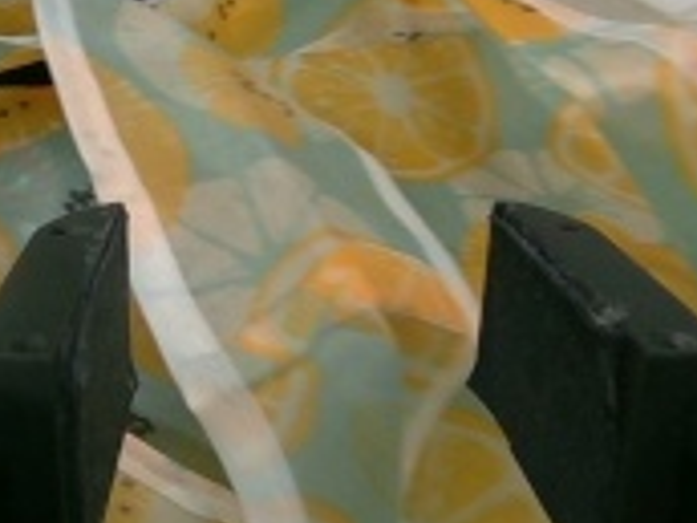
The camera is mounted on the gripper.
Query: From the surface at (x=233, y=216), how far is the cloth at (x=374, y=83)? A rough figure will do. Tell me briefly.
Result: 5 centimetres
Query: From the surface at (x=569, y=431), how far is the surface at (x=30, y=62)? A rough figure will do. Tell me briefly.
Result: 14 centimetres
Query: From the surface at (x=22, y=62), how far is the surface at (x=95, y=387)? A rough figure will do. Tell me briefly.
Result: 13 centimetres
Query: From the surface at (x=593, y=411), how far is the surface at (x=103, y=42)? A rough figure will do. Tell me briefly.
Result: 12 centimetres
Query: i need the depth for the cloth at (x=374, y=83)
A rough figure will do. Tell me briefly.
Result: Its depth is about 19 centimetres.
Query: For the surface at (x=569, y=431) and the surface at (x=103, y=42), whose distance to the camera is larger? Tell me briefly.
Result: The surface at (x=103, y=42) is deeper.
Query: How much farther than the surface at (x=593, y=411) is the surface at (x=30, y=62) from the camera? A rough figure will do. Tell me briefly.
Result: It's 10 centimetres farther away.
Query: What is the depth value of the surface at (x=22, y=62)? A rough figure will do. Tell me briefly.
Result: Its depth is about 18 centimetres.
